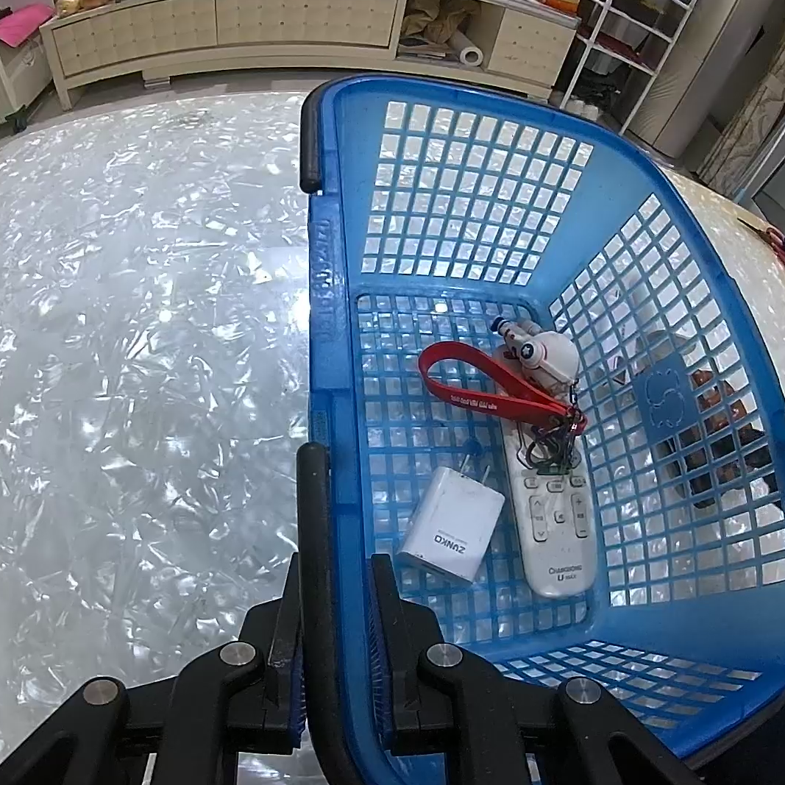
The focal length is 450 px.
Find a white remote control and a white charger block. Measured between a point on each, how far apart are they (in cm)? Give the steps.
White remote control: pixel (552, 524), depth ≈ 20.7 cm
White charger block: pixel (452, 535), depth ≈ 20.0 cm
Gap in the image plane ≈ 5.4 cm
Depth gap = 20.7 - 20.0 = 0.7 cm
Total distance = √(gap in the image plane² + depth gap²) = √(5.4² + 0.7²) = 5.4 cm
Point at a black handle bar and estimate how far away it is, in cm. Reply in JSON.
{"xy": [316, 524], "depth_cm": 9.1}
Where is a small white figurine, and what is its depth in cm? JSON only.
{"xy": [541, 354], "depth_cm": 20.8}
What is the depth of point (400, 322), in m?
0.27
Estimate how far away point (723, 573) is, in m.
0.14
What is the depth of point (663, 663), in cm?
15.7
